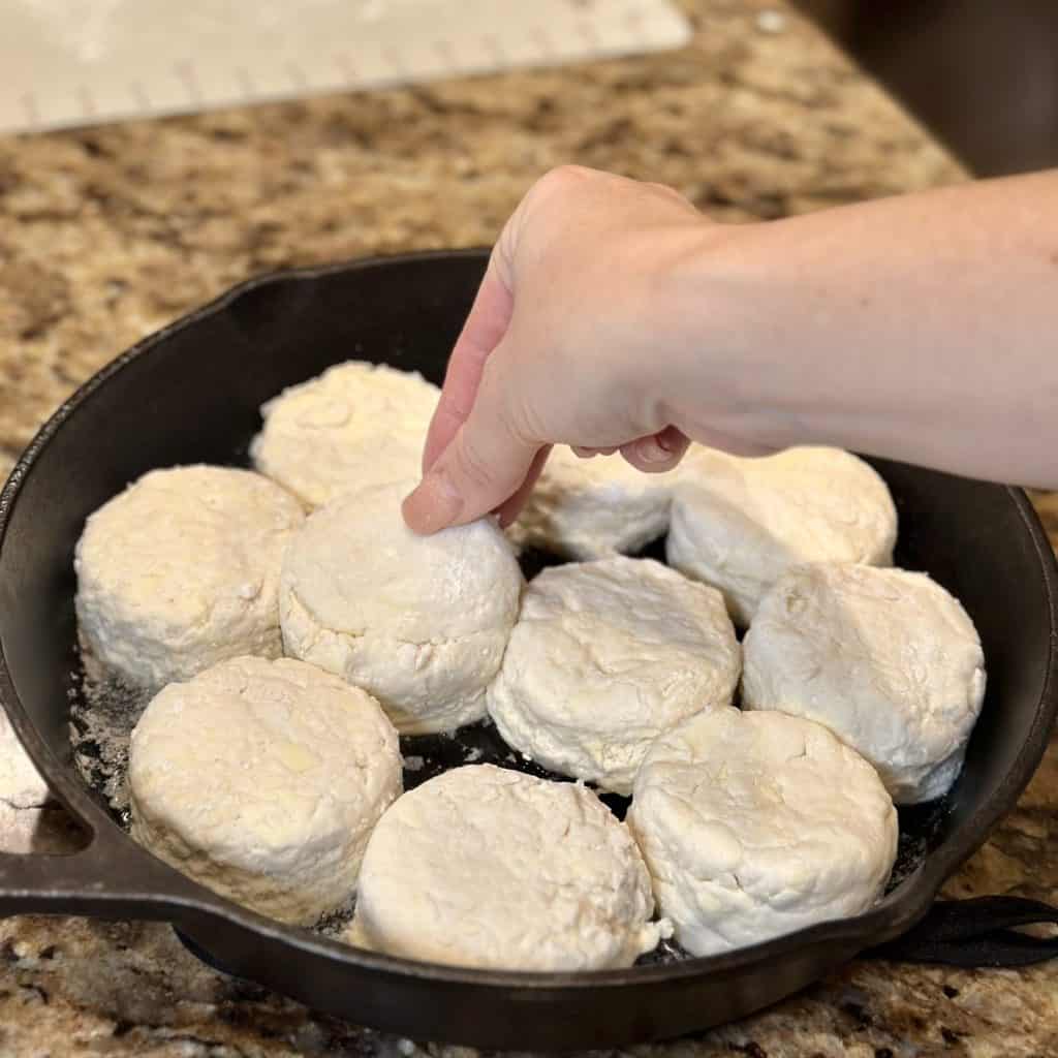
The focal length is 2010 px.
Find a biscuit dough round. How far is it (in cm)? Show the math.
Position in the image: (504, 878)
Opposite edges: (365, 863), (648, 891)
Span in pixels = √((648 − 365)² + (891 − 863)²) = 284 px
Real span ≈ 6.7 cm
Distance = focal length × real span ÷ span in pixels = 2010 × 6.7 ÷ 284 = 47.4 cm
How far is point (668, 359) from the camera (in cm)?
42.9
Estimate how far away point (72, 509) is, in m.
0.560
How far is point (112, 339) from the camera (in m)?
0.685
